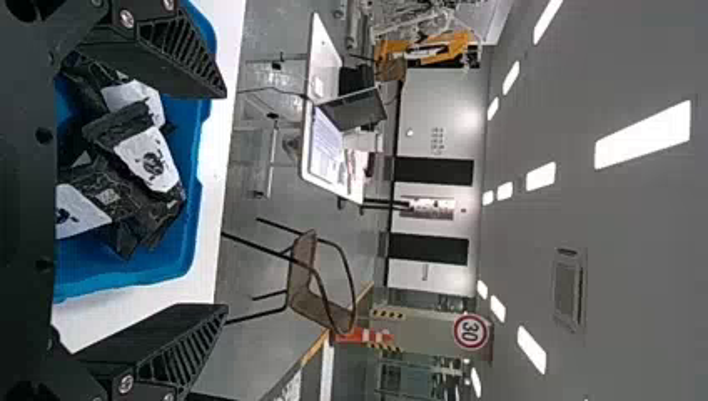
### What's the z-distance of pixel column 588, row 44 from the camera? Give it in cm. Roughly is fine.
Depth: 398 centimetres.

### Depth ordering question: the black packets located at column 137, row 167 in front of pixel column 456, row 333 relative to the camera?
Yes.

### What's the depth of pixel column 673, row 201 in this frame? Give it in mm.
Roughly 2472 millimetres from the viewpoint.

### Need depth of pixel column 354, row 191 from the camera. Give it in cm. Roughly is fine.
Its depth is about 207 centimetres.

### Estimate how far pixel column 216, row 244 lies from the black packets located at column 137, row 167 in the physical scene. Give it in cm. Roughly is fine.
Approximately 32 centimetres.

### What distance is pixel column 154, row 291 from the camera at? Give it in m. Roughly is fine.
Around 0.51 metres.

